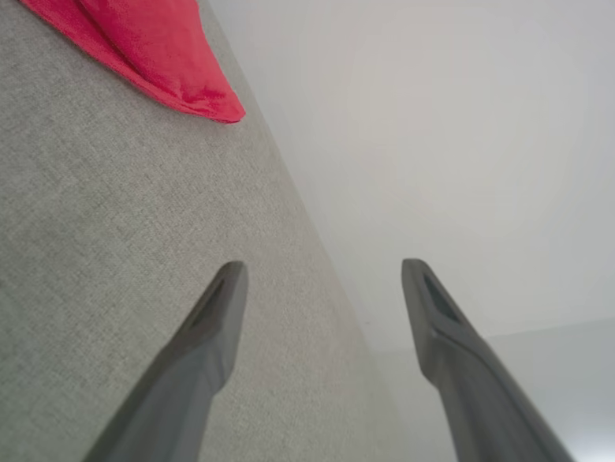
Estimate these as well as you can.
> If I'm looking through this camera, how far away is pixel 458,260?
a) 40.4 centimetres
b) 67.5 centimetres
b) 67.5 centimetres
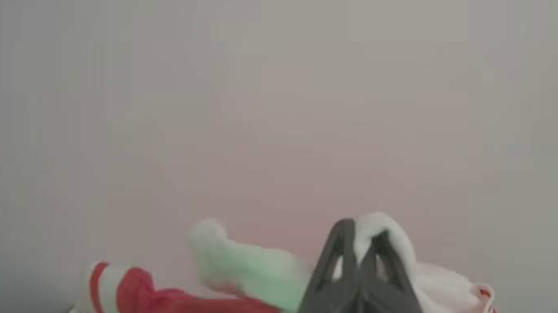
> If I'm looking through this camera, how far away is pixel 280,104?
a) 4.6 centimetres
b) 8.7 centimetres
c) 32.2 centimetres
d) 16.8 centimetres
c) 32.2 centimetres
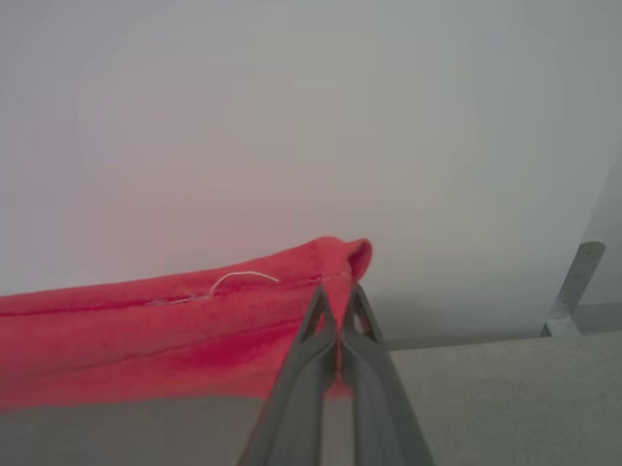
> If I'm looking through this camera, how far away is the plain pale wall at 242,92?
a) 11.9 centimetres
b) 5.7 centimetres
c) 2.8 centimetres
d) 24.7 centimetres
d) 24.7 centimetres
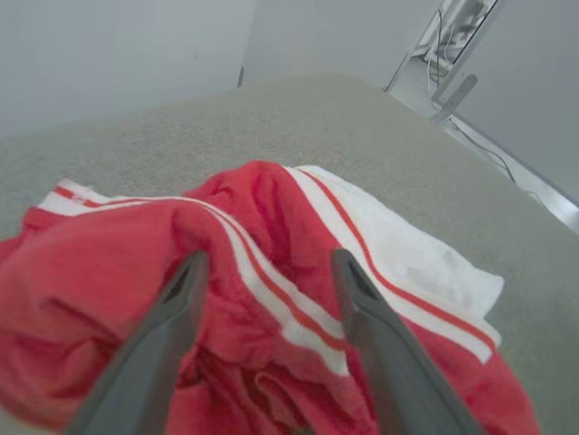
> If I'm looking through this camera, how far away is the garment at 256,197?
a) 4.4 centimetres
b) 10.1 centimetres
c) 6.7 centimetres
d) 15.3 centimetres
d) 15.3 centimetres
